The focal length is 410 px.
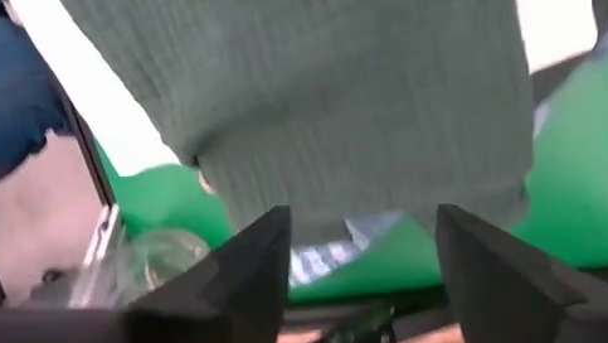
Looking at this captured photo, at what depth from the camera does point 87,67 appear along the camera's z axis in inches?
8.96

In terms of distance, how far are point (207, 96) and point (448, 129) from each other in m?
0.093

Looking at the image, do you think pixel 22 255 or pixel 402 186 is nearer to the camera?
pixel 402 186

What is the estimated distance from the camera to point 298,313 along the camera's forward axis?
0.315 m

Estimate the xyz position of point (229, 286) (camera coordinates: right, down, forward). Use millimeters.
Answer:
(-11, 18, 64)

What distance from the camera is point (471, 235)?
82 millimetres

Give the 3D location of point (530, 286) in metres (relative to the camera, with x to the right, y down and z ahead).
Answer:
(0.036, 0.018, 0.063)

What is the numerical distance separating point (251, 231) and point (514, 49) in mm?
113

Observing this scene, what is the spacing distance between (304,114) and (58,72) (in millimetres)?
167

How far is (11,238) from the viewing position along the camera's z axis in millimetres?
1665

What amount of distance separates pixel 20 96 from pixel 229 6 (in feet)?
1.802

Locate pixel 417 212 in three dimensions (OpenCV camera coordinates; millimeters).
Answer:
(48, 17, 172)

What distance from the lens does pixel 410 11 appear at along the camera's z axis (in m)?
0.134

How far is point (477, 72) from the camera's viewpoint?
0.461 ft

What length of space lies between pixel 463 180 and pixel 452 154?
13mm

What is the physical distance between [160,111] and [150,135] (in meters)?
0.068

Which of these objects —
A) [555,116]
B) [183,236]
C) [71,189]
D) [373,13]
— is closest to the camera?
[373,13]

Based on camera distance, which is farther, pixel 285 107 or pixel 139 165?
pixel 139 165

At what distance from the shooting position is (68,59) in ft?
0.758

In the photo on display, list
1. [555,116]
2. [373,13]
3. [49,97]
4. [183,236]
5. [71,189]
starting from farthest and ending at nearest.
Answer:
[71,189] > [49,97] > [183,236] > [555,116] > [373,13]

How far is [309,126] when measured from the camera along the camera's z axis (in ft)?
0.525

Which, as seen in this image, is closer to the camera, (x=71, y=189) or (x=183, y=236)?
(x=183, y=236)

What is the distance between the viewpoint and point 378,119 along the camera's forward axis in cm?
15.3
